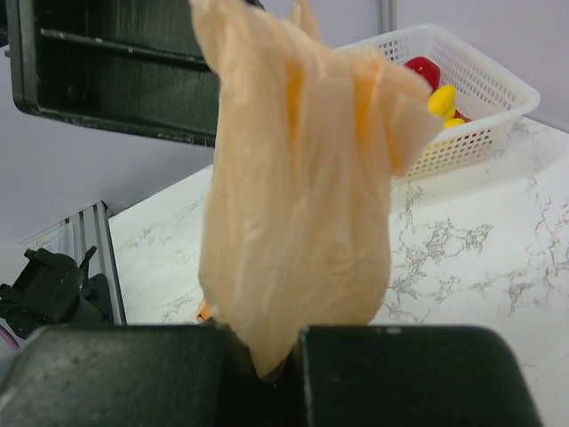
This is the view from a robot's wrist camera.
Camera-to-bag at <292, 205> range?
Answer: 7.3 centimeters
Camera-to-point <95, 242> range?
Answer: 63.1 centimeters
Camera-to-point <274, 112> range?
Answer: 7.2 centimeters
